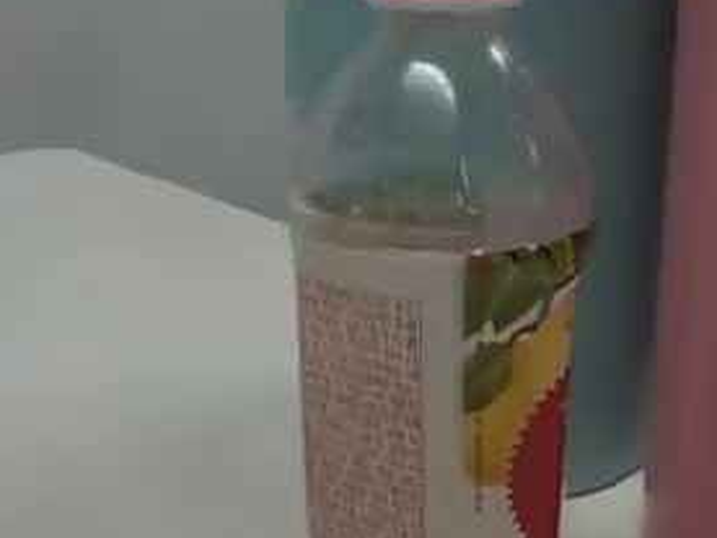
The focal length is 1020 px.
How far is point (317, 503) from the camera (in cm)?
23.8
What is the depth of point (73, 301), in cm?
56.2
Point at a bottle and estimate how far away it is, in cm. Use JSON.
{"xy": [441, 228], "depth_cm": 19.5}
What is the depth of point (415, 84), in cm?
19.7
